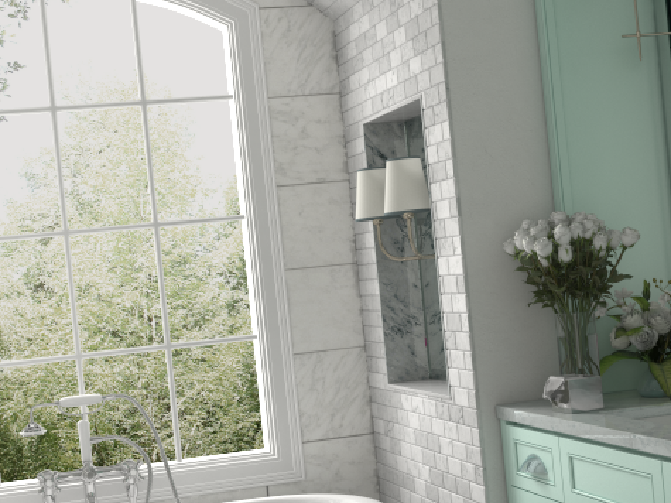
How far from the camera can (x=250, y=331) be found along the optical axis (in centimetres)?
1056

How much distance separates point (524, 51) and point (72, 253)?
6.42 m

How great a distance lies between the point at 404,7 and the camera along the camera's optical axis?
15.3 feet

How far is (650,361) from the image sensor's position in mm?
4210

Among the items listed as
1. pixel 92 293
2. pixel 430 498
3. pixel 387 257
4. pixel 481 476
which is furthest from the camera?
pixel 92 293

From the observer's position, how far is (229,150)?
10.6 metres

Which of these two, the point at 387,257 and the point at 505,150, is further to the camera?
the point at 387,257

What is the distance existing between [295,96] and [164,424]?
17.9ft

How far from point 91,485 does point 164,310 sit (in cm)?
80

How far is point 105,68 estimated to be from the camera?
10303mm

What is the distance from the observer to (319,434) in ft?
17.8

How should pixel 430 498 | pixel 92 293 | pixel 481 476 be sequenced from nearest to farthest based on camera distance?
pixel 481 476 < pixel 430 498 < pixel 92 293

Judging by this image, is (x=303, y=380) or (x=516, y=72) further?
(x=303, y=380)

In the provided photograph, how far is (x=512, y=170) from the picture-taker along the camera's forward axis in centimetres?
441

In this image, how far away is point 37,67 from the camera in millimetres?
10151

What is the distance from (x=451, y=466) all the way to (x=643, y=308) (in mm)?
943

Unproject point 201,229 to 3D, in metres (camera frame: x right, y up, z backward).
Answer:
(-1.13, 0.18, -10.48)

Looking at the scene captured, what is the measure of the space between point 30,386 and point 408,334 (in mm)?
5572

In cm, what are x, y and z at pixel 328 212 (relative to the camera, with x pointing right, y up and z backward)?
(-3, 17, -548)

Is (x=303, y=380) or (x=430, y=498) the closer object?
(x=430, y=498)

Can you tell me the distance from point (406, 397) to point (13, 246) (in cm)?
581

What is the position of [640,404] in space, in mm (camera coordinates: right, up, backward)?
(968, -489, -4037)

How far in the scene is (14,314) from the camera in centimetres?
1002
